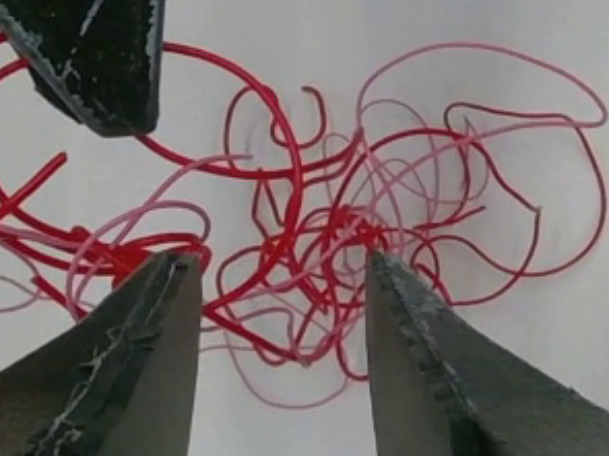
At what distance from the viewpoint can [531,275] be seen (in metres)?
0.403

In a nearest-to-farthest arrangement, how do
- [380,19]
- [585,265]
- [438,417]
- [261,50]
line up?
[438,417]
[585,265]
[380,19]
[261,50]

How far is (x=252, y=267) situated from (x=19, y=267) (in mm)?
167

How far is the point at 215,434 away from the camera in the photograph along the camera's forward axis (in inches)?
18.95

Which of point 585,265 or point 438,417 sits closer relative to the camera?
point 438,417

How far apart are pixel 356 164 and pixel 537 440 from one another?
0.372 m

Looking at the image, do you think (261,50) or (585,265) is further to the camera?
(261,50)

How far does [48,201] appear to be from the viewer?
0.540 meters

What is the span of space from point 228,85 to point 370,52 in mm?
84

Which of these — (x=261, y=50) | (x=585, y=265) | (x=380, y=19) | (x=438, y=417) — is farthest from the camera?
(x=261, y=50)

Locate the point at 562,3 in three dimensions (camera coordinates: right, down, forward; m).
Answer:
(0.115, -0.101, 0.396)

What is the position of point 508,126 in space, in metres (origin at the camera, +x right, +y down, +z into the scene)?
(0.093, -0.046, 0.407)

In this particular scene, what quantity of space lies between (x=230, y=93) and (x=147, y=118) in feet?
1.018

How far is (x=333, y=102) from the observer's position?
45.0cm

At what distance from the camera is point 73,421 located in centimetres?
8.0

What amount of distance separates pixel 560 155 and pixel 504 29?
0.064 metres

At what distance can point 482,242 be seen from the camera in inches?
16.26

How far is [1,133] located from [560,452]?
53.8 cm

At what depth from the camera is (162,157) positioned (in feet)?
1.642

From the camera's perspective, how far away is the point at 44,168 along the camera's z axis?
0.538m

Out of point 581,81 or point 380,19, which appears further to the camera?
point 380,19

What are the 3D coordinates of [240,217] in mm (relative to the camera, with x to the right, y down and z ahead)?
(-34, -6, 475)

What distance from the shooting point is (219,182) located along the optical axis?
48.2 centimetres
